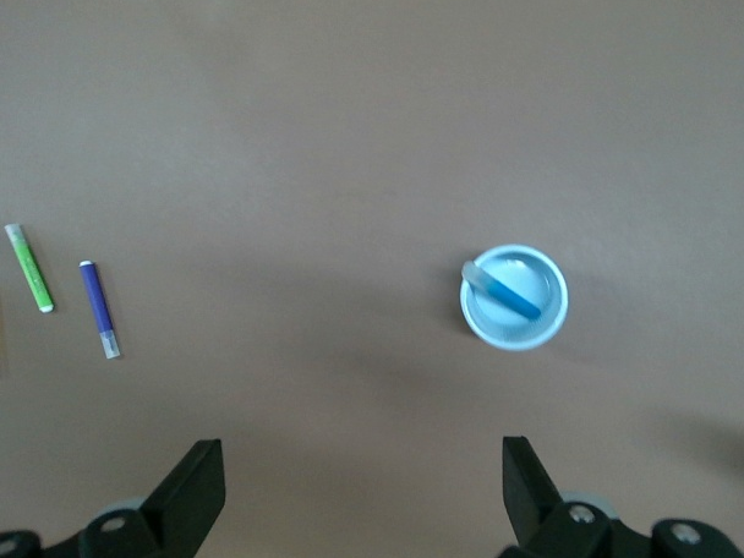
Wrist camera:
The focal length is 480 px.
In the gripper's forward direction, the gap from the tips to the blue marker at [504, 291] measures 11in.
